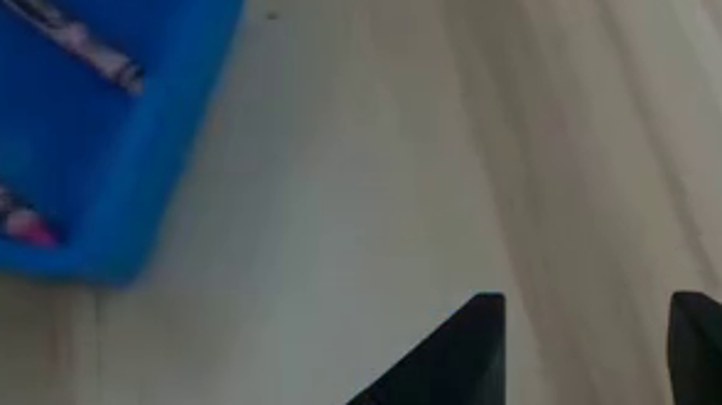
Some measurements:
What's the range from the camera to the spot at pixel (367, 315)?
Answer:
203 mm.
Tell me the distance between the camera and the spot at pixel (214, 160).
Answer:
223 mm.
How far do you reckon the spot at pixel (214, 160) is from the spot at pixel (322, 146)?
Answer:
28 mm.
